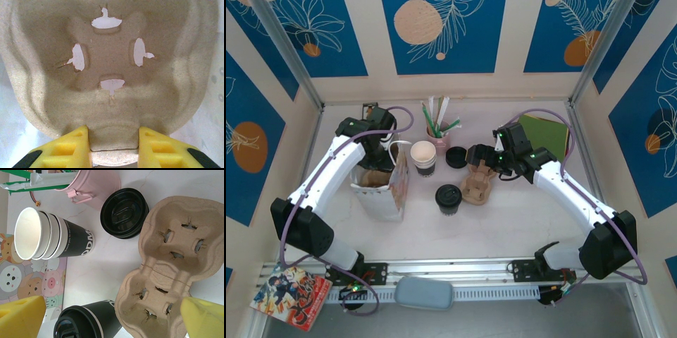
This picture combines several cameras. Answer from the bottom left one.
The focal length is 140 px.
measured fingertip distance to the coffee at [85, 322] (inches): 4.8
